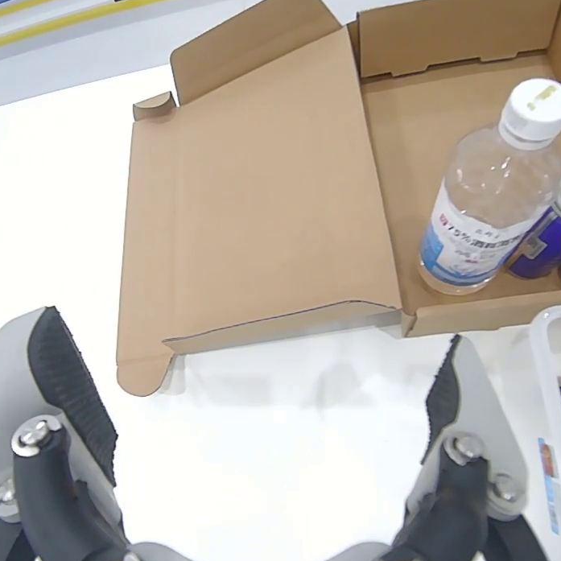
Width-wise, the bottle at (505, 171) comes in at 6 cm.
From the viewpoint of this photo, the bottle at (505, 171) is 21 cm away.
